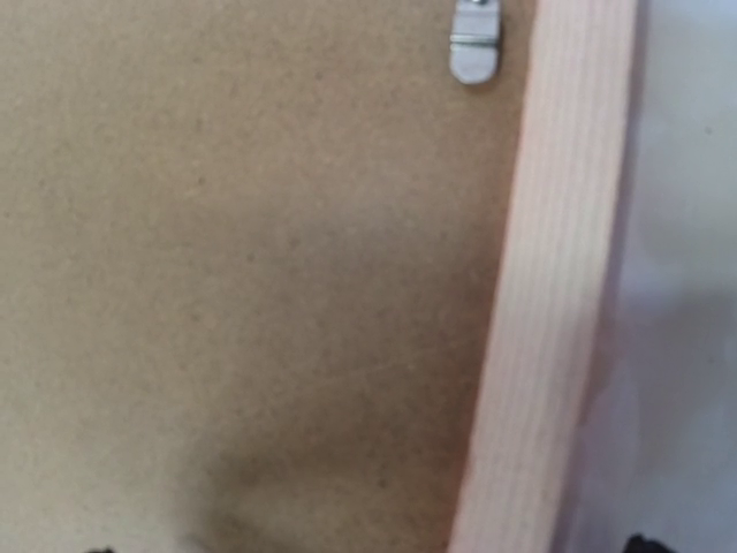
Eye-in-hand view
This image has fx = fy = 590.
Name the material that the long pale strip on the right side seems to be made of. Light-coloured wood
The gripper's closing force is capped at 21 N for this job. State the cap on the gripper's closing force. 21 N
Distance of the board located at (253, 265) from the lens? 0.106 metres
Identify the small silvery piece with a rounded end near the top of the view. It is a small metal clip or turn tab, like those on the back of a picture frame.
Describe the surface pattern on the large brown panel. It is finely speckled, with small darker flecks scattered over it.
Point (291, 226) is how far from the camera? 0.105 metres
Which lies at the greater depth: point (623, 378) or point (24, 480)? Point (24, 480)
